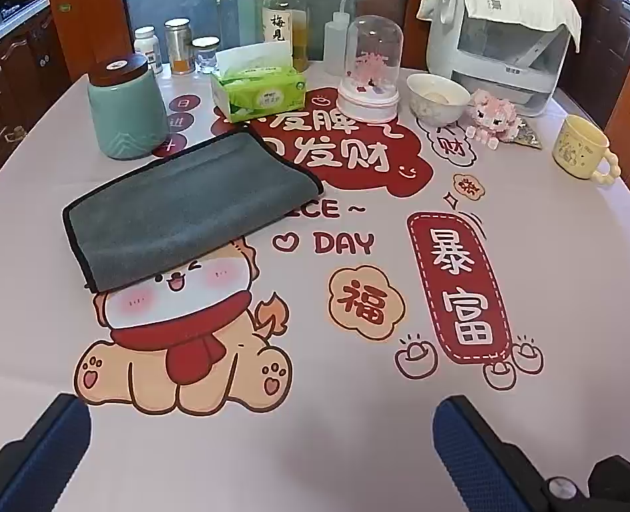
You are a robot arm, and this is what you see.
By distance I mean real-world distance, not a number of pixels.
distance from the spot at pixel (294, 353) to the spot at pixel (443, 40) is roughly 63.1 cm
Measured from the camera, the spot at pixel (106, 469) is 28.4 cm away.
As for the spot at pixel (210, 377) and the spot at pixel (443, 40), the farther away is the spot at pixel (443, 40).
Seen from the camera, the spot at pixel (12, 127) lies at a depth of 138.5 cm.
The distance from the spot at pixel (106, 469) to the spot at pixel (210, 377) is 12.8 cm.
The straight-line distance between the spot at pixel (280, 26) and the spot at pixel (12, 127) is 144.4 cm.
Relative to the camera, the spot at pixel (308, 7) sits at a depth of 70.8 cm.
